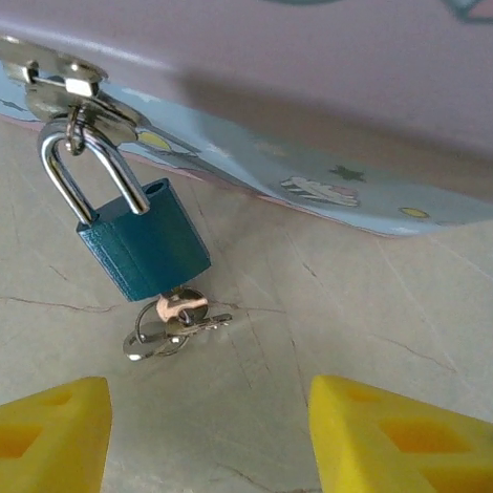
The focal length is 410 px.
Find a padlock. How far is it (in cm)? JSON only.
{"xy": [142, 236], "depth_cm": 9.4}
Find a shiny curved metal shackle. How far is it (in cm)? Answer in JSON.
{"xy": [54, 131], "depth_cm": 8.1}
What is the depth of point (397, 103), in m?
0.044
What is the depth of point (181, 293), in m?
0.115
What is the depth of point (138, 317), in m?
0.119
